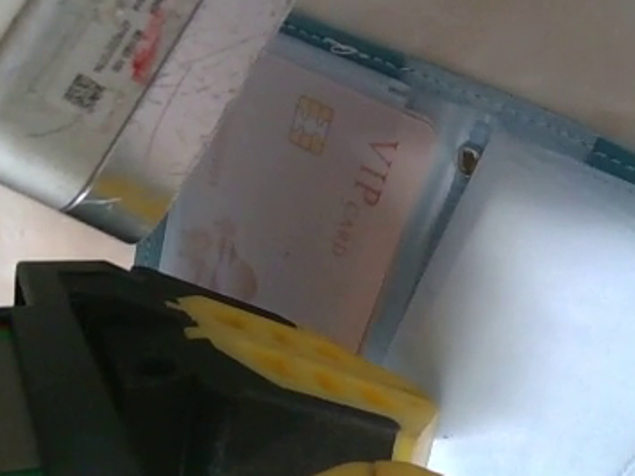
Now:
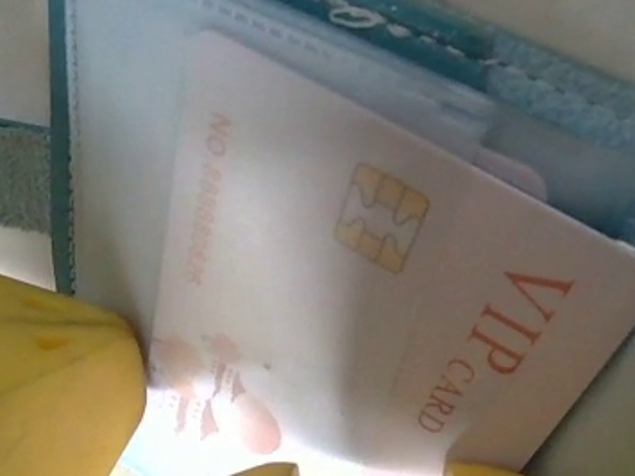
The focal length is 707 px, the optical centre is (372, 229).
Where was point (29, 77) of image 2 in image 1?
hidden
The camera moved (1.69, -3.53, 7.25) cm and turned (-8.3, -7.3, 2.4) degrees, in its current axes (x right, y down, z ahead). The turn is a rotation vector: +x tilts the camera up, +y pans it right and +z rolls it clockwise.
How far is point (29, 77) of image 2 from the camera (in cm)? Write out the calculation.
Same point in image 1: hidden, so can't triangulate
Depth ≈ 10.9 cm
